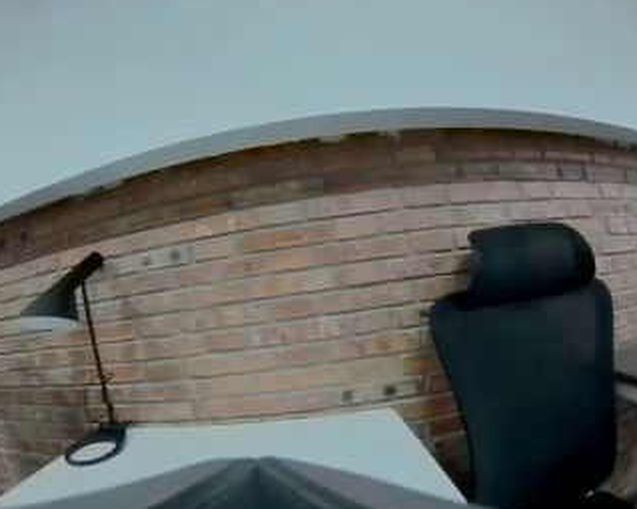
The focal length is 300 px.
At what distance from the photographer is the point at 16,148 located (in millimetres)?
588

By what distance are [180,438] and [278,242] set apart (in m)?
0.551

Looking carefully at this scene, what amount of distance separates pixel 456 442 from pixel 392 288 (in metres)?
0.469

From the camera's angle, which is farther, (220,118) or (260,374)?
(260,374)

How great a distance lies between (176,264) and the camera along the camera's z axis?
72.3 cm

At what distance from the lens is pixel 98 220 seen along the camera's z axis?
0.720 m

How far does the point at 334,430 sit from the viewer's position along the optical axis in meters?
0.615

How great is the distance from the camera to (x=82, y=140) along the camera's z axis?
60.6cm

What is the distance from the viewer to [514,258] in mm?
660

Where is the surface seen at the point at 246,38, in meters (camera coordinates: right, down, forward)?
(-0.153, -0.542, 0.675)

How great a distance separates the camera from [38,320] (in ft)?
1.388

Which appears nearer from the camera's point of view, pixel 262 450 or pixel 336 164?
pixel 262 450

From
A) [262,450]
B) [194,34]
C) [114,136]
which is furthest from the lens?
[194,34]

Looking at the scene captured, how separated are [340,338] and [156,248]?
53.5 cm

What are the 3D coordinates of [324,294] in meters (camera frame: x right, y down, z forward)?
(0.016, 0.098, 0.745)

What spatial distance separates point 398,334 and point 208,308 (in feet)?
1.595

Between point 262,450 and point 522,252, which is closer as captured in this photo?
point 262,450

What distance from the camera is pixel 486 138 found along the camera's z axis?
846 millimetres

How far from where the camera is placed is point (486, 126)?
31.20 inches

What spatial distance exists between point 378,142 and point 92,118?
0.740m

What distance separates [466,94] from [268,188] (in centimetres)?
54.0

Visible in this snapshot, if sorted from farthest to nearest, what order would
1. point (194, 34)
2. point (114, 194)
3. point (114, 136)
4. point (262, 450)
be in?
point (114, 194), point (194, 34), point (114, 136), point (262, 450)

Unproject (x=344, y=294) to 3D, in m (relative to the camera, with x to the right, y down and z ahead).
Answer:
(0.066, 0.097, 0.749)
